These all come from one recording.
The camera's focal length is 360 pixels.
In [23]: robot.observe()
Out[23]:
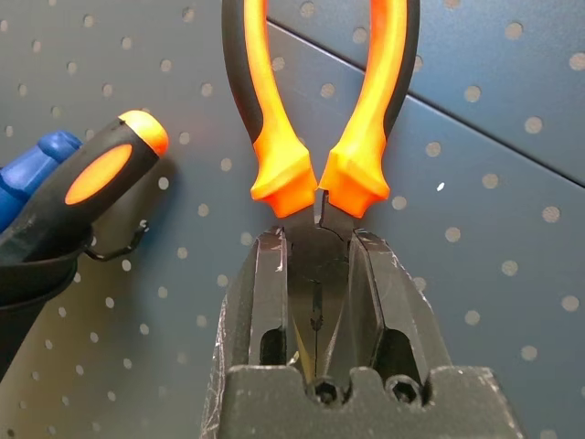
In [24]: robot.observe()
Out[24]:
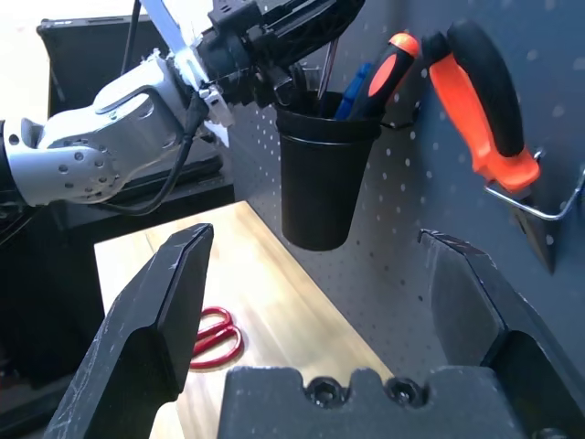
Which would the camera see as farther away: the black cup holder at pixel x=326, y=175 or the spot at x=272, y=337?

spot at x=272, y=337

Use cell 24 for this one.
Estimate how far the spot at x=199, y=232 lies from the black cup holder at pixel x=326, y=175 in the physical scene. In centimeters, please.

16.7

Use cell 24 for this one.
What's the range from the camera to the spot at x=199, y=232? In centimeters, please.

11.4

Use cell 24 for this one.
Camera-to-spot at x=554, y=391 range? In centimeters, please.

6.7

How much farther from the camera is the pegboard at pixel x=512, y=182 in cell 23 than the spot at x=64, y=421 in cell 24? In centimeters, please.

7.5

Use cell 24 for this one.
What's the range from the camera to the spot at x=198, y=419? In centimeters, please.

38.8

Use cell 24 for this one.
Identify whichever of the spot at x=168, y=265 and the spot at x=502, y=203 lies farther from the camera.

spot at x=502, y=203

